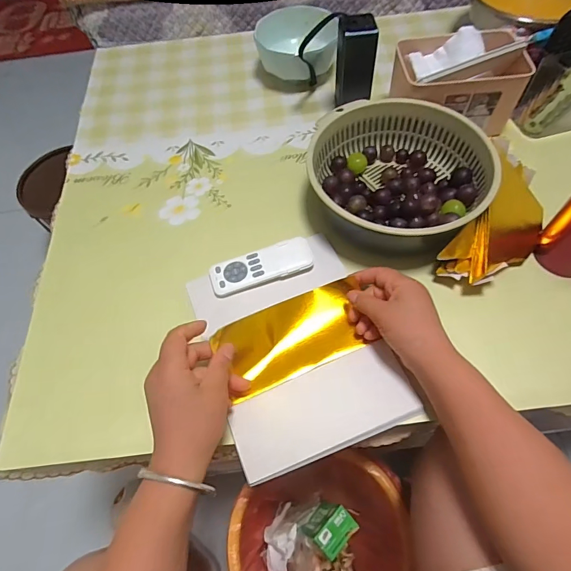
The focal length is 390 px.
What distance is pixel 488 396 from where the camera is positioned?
0.336m

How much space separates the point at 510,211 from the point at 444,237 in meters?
0.084

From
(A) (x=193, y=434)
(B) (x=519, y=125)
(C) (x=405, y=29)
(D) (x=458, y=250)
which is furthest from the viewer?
(C) (x=405, y=29)

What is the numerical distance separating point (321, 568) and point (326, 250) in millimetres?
524

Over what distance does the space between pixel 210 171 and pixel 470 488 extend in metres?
0.517

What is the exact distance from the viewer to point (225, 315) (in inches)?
18.37

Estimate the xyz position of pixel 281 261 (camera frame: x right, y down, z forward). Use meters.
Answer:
(-0.005, -0.030, 0.485)

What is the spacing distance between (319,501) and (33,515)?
1.097 m

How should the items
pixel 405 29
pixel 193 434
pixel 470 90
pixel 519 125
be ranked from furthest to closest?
pixel 405 29
pixel 519 125
pixel 470 90
pixel 193 434

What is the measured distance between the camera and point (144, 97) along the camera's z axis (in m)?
0.708

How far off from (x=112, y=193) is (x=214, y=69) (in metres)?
0.330

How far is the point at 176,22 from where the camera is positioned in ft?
3.732

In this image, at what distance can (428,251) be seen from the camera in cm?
48.6

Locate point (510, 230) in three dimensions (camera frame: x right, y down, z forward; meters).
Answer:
(0.266, -0.065, 0.460)

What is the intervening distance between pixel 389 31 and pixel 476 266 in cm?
54.6

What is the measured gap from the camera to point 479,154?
0.490 m

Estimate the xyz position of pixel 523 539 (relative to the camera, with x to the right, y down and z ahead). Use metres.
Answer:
(0.180, 0.192, 0.293)

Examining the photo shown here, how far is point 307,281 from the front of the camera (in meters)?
0.483

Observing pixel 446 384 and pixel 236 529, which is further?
pixel 236 529

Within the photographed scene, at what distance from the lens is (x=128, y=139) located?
64.7 centimetres

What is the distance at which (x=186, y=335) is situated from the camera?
14.98 inches

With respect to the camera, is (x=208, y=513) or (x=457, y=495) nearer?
(x=457, y=495)

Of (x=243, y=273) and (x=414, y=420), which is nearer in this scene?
(x=414, y=420)
